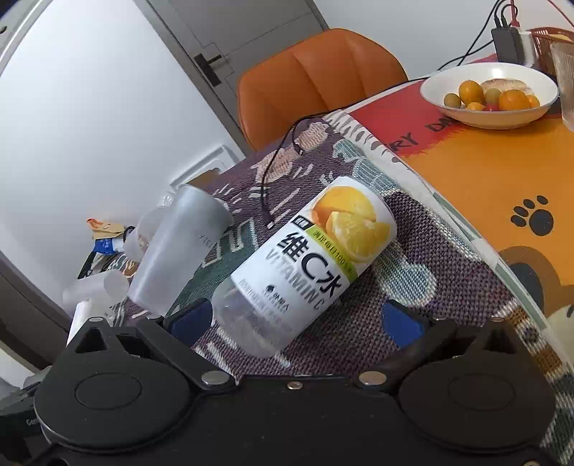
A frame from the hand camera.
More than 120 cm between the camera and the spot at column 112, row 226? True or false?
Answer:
true
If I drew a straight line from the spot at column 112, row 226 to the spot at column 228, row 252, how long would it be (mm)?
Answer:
approximately 1789 mm
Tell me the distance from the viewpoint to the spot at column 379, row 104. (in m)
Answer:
approximately 0.404 m
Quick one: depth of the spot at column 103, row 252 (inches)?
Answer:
approximately 60.6 in
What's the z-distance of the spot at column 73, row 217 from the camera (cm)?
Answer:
approximately 154.7 cm
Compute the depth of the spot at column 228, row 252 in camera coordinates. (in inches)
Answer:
approximately 11.9 in
